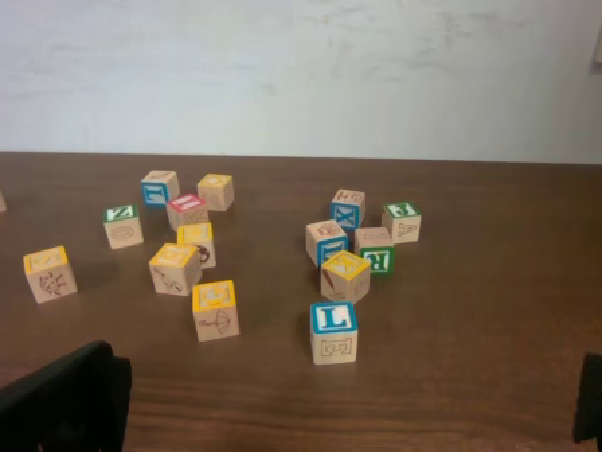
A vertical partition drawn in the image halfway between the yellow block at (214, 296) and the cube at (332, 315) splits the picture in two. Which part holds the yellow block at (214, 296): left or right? left
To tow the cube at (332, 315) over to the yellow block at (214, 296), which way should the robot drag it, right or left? left
